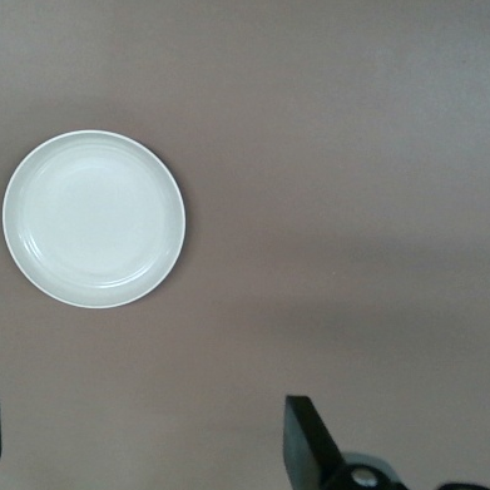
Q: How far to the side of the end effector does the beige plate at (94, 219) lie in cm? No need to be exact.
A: left by 8 cm
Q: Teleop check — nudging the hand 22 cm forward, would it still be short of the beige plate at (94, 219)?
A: yes
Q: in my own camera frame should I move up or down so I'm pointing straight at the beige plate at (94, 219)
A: up
